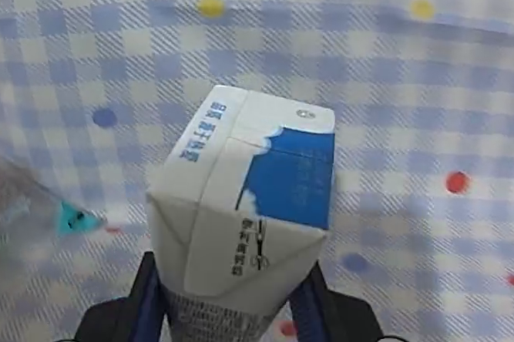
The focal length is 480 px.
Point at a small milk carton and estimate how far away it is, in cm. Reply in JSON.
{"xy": [239, 199], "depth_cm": 9.8}
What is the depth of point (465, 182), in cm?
27.9
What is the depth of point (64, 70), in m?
0.26
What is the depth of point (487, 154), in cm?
26.8
